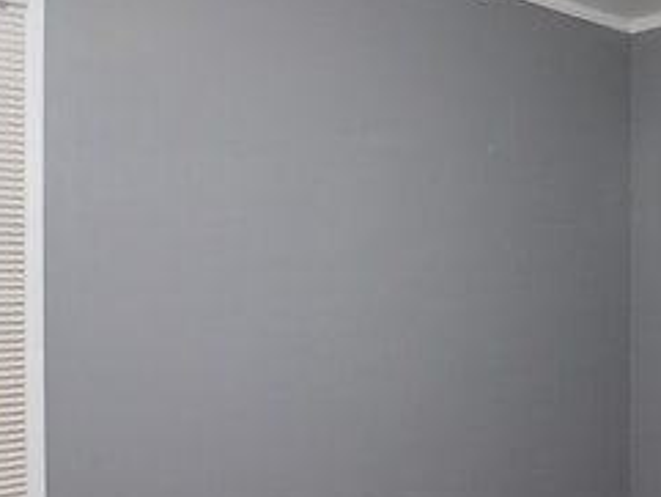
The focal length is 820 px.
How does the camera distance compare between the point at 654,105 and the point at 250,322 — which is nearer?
the point at 250,322

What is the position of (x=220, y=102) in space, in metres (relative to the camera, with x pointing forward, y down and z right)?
(2.58, -0.43, -0.31)

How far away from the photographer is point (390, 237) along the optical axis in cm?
293

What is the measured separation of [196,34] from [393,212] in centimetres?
88

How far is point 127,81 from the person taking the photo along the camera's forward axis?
2.44 meters

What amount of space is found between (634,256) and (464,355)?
1.09m

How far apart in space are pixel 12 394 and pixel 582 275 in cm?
227

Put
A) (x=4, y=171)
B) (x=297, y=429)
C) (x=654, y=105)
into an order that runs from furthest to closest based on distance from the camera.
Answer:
(x=654, y=105) > (x=297, y=429) > (x=4, y=171)

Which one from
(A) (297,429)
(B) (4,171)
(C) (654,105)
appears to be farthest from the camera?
(C) (654,105)

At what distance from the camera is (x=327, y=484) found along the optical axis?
277cm

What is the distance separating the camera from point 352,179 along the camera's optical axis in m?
2.84

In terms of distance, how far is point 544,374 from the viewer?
336 cm

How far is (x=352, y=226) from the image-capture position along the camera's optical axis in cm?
284

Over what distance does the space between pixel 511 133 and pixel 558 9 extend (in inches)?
24.3

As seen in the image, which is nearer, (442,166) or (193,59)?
(193,59)

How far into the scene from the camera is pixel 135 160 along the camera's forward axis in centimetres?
245

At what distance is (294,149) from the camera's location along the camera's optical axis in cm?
272

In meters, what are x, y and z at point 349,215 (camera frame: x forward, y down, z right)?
(2.83, -0.11, 0.08)

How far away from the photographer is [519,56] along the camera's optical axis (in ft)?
10.8

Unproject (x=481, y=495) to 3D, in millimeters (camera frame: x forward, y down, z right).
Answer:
(3149, 971, 600)

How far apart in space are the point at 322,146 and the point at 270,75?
11.0 inches

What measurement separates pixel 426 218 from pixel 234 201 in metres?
0.77

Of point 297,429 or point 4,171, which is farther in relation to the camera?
point 297,429
